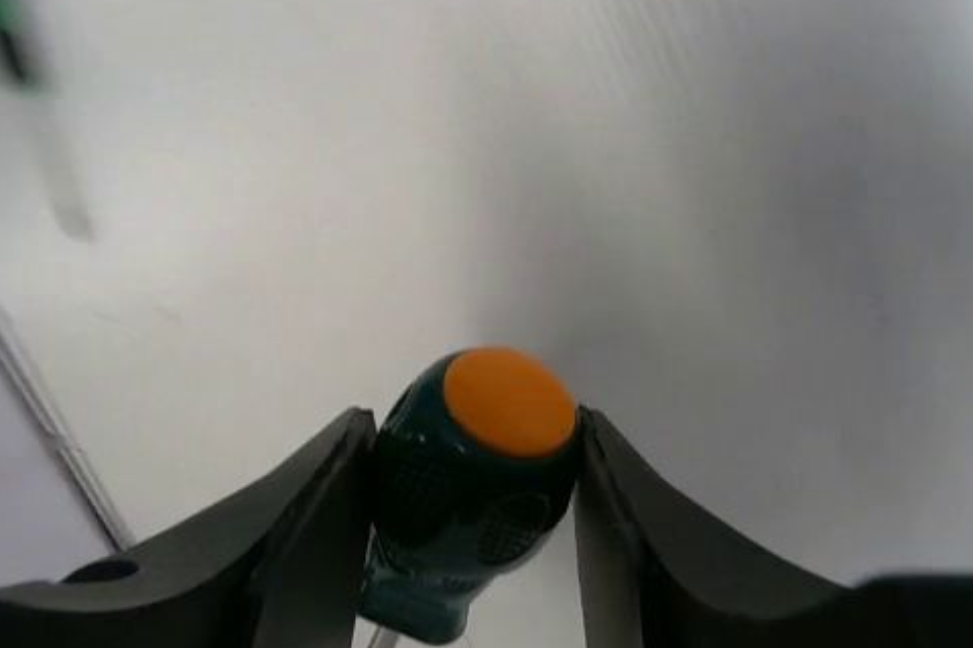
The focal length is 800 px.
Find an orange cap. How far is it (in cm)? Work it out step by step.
Position in the image: (506, 399)
Endpoints: (451, 362), (567, 440)
Span in pixels = √((567 - 451)² + (440 - 362)²) = 140 px
True span ≈ 2.2 cm
Depth = focal length × true span / span in pixels = 800 × 2.2 / 140 = 12.6 cm
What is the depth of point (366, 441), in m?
0.129
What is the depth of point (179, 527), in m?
0.091
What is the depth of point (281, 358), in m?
0.247
